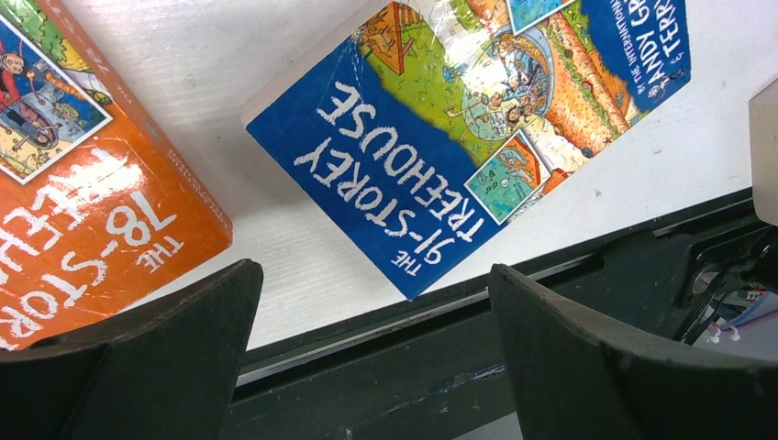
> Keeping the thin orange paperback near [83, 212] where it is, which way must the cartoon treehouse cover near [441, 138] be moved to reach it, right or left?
left
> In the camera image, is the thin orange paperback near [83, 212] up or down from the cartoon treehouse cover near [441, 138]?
down
